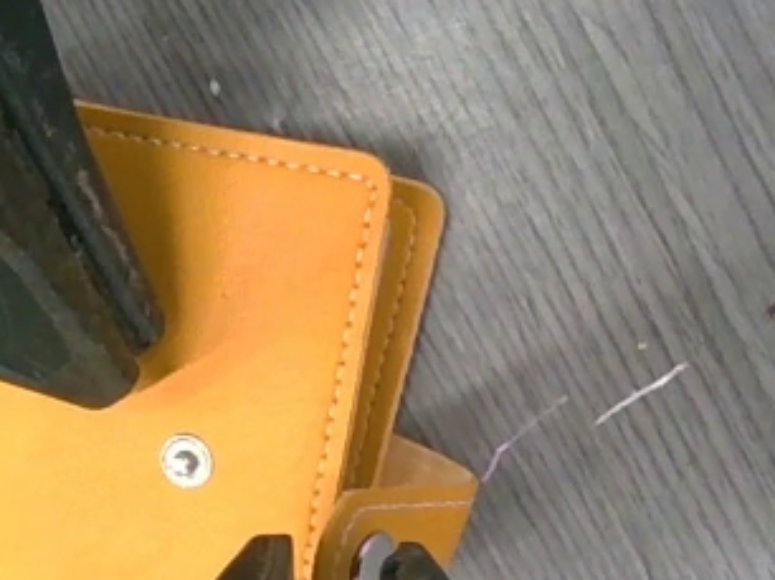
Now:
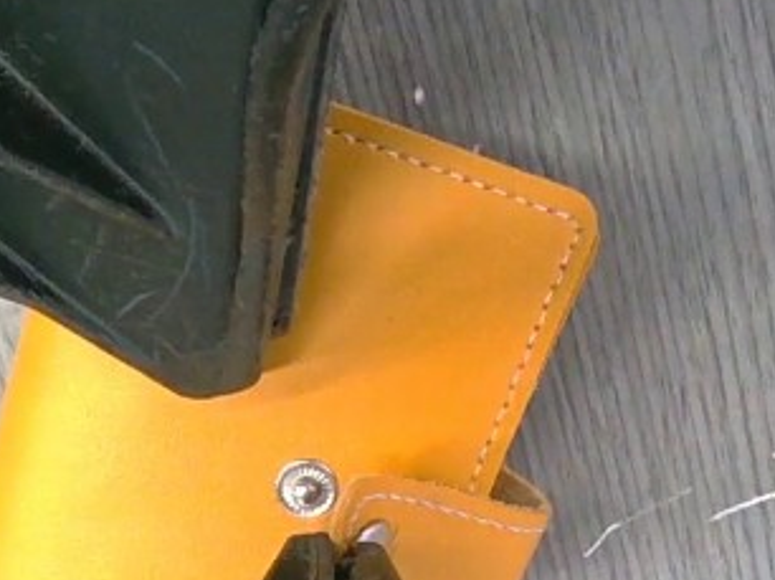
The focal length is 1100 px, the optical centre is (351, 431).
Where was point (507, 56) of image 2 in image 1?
[280, 31]
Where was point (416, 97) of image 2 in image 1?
[213, 90]
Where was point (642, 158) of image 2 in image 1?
[425, 90]
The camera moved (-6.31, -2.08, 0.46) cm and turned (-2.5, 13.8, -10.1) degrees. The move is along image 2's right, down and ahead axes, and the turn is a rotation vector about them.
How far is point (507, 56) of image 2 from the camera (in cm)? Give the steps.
Same point in image 1: (280, 31)
Lens distortion: small
Corrected for the turn = (280, 31) rotated by (2.5, -13.8, 10.1) degrees = (84, -72)
Disparity in x = 84 - 507 = -423 px
Pixels from centre = 84 - 351 = -267 px
Depth = (focal length × move right - pixels from centre × move ahead) / disparity = (1100 × (-6.31) - (-267) × 0.46) / (-423) = (-6941 - (-122.82)) / (-423) = -6818.18 / (-423) = 16.1 cm
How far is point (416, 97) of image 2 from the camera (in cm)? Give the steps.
Same point in image 1: (213, 90)
Lens distortion: small
Corrected for the turn = (213, 90) rotated by (2.5, -13.8, 10.1) degrees = (0, -29)
Disparity in x = 0 - 416 = -416 px
Pixels from centre = 0 - 351 = -351 px
Depth = (focal length × move right - pixels from centre × move ahead) / disparity = (1100 × (-6.31) - (-351) × 0.46) / (-416) = (-6941 - (-161.46)) / (-416) = -6779.54 / (-416) = 16.3 cm
